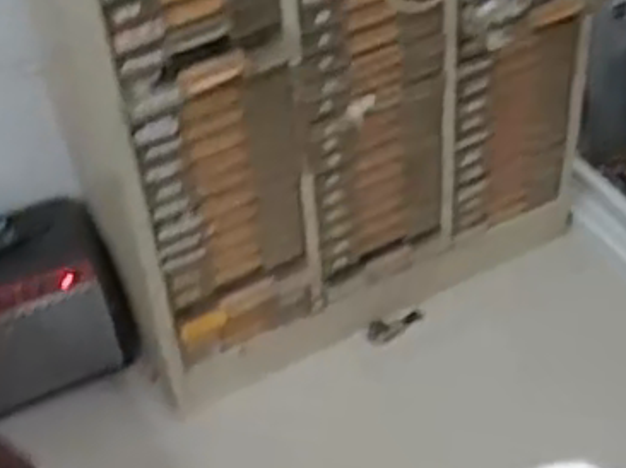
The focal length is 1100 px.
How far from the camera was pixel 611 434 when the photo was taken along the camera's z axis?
74.39 inches

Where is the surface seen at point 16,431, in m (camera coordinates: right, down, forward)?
(-0.481, 0.320, 1.803)

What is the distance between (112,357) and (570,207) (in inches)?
34.06

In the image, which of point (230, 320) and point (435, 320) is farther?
point (435, 320)

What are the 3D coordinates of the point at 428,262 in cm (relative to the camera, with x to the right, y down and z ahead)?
(20.3, 4.9, 192.8)

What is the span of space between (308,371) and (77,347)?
0.40m

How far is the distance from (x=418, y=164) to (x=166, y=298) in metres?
0.45

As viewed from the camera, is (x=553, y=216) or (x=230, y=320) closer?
(x=230, y=320)

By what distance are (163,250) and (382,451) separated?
1.993ft

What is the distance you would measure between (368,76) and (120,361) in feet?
2.24

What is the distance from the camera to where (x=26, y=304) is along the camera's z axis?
5.912 ft

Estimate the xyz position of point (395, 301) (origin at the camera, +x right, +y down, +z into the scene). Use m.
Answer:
(0.147, 0.119, 1.948)

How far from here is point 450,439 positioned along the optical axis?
76.76 inches

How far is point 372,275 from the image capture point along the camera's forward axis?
1887 millimetres

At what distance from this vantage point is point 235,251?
168.0 centimetres

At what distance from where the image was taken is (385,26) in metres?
1.55

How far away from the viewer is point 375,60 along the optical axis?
158.1 cm

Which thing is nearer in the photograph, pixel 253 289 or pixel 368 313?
pixel 253 289

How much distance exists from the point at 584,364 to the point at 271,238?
2.049ft

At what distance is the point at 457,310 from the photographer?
1.99 meters

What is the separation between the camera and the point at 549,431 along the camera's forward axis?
1918 mm
